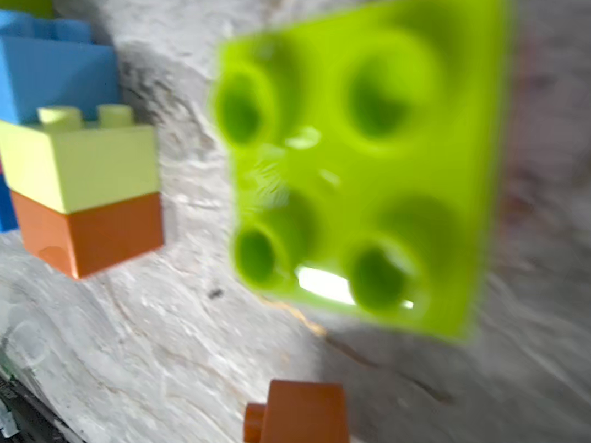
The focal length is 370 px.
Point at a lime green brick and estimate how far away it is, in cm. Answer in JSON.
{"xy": [77, 165], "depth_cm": 9.9}
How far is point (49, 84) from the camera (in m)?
0.10
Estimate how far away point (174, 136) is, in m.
0.11
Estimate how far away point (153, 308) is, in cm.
14.5
